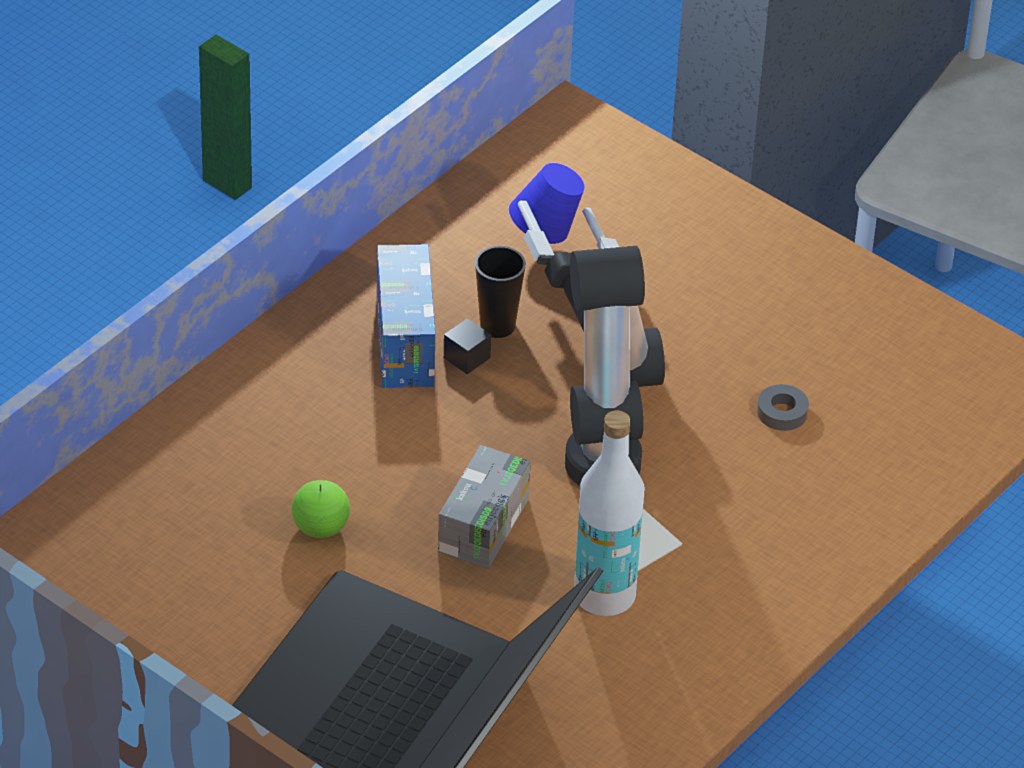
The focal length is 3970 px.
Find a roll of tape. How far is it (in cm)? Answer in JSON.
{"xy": [786, 398], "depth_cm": 506.5}
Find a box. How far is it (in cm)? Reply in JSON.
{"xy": [405, 316], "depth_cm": 502.8}
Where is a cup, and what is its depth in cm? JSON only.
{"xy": [499, 288], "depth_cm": 506.7}
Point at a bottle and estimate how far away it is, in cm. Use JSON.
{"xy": [610, 522], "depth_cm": 469.0}
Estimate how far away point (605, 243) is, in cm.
516.4
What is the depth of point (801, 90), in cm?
605.7
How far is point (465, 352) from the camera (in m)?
5.067
